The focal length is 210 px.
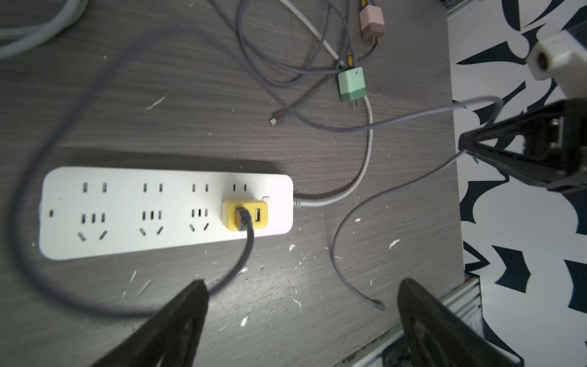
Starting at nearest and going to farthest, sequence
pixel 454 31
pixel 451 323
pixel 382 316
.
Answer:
1. pixel 451 323
2. pixel 382 316
3. pixel 454 31

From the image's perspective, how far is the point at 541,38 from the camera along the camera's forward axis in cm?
46.2

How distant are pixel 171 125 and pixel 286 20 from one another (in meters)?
0.228

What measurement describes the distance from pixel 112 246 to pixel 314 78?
1.060ft

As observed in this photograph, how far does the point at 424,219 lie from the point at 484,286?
0.329 meters

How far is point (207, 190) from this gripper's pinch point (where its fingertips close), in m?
0.166

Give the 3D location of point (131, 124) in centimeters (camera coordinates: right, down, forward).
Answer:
(-17.6, -5.1, 21.5)

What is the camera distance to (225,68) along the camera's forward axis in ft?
0.875

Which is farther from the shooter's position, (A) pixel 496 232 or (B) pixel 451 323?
(A) pixel 496 232

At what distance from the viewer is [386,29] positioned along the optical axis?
0.441 meters

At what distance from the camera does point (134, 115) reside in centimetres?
21.7

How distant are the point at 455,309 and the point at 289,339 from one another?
1.550 feet

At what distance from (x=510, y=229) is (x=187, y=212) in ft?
2.422

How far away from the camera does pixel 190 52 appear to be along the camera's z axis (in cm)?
24.7

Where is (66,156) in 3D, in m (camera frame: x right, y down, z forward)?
(-0.216, -0.017, 0.190)

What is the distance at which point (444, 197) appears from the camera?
528 mm

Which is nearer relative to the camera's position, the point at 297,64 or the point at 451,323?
the point at 451,323

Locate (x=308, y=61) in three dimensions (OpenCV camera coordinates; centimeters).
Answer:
(1.5, -17.5, 33.2)

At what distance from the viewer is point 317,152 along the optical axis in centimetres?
33.4

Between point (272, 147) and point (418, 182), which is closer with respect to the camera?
point (272, 147)

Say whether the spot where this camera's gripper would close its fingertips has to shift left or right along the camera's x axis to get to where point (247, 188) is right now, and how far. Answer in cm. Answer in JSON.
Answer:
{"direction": "left", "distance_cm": 6.1}

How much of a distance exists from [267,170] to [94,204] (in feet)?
0.581

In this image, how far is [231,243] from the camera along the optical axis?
10.30 inches

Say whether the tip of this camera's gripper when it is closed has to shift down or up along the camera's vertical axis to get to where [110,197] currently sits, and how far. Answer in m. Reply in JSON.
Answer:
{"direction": "up", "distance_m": 0.033}

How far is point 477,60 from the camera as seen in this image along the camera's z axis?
1.836 ft

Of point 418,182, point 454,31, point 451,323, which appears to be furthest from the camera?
point 454,31

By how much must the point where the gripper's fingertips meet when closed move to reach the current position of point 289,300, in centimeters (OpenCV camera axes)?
(-1.3, 11.9, 20.4)
